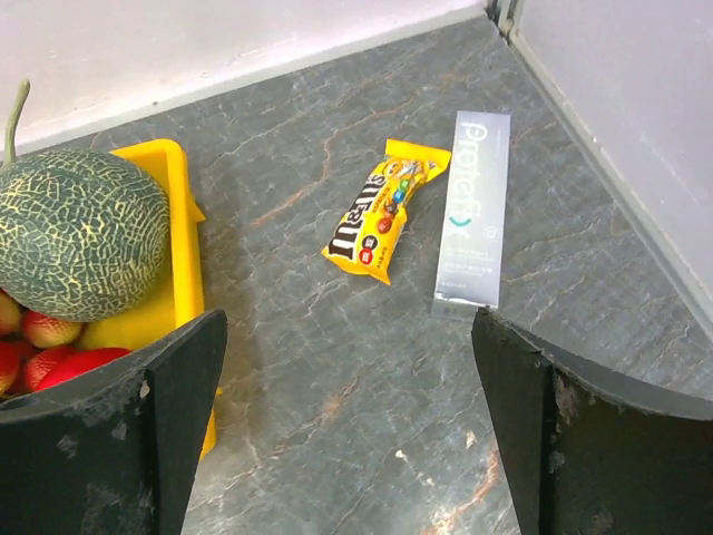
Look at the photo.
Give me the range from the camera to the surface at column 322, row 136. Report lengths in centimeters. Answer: 40.9
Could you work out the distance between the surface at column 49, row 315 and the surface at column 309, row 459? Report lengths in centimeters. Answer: 19.8
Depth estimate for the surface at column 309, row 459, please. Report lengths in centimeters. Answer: 29.5
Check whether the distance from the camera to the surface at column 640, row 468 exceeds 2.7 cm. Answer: Yes.
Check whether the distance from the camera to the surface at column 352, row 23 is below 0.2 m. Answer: No.
